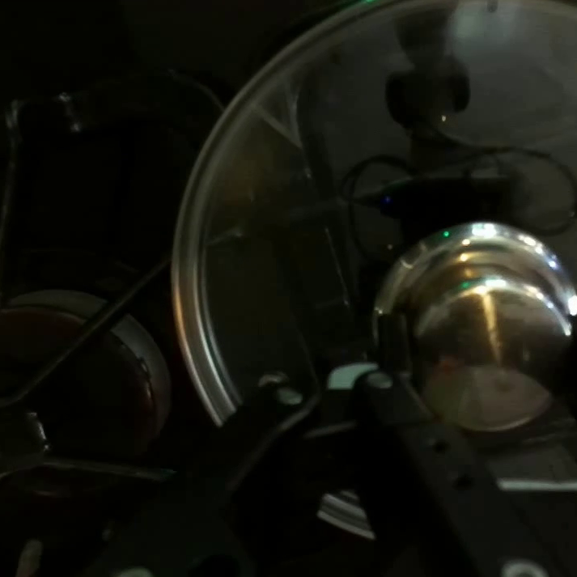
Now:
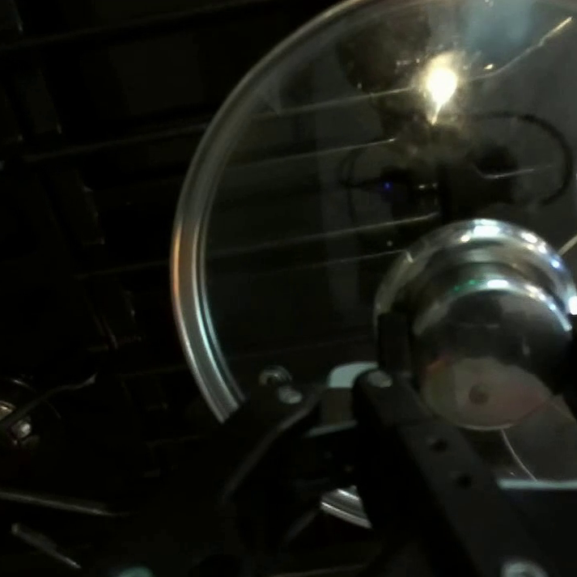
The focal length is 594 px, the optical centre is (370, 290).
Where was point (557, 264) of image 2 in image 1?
moved
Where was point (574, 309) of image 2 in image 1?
moved
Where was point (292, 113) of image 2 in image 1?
moved
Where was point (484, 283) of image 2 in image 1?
moved
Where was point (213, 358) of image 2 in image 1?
moved
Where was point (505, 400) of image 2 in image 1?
moved
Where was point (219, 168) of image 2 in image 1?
moved
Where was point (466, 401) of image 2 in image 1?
moved
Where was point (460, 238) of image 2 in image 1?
moved
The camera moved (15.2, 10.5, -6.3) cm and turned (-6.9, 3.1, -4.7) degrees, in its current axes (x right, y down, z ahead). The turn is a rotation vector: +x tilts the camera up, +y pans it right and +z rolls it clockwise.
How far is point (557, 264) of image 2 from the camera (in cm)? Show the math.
Same point in image 1: it moved, so can't triangulate
Depth by eye ≈ 16.6 cm
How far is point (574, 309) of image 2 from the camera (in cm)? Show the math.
Same point in image 1: it moved, so can't triangulate
Depth by eye ≈ 16.5 cm
